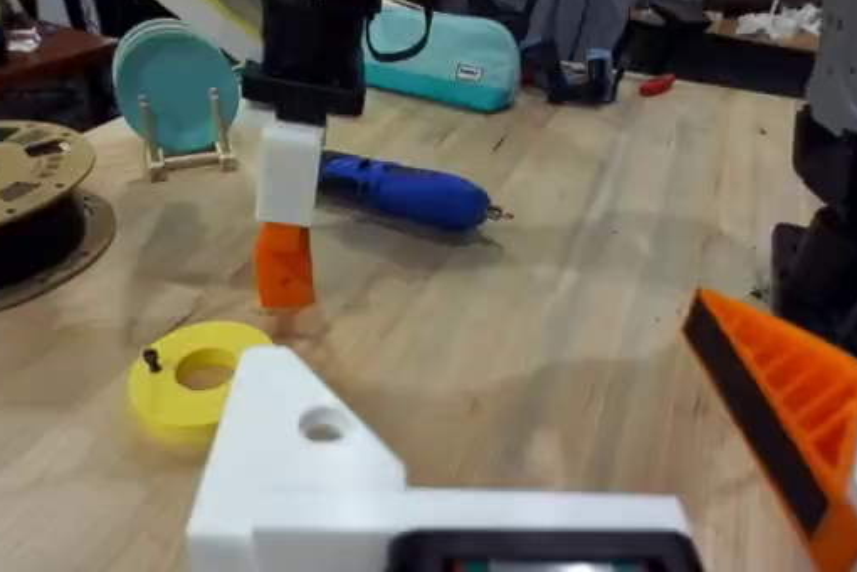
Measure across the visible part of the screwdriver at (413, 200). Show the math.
Actual size: about 4.5 cm
Edge pixels: (410, 220), (420, 169)
Size in pixels = sqrt((420 - 410)^2 + (220 - 169)^2) = 52 px
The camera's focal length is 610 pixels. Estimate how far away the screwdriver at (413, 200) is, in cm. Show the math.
Distance from the camera = focal length * actual size / size in pixels = 610 * 4.5 / 52 = 52.8 cm
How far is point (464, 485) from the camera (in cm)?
32.9
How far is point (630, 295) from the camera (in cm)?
46.6
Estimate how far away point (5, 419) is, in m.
0.357
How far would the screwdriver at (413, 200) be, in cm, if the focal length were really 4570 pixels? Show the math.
Distance from the camera = focal length * actual size / size in pixels = 4570 * 4.5 / 52 = 395.5 cm
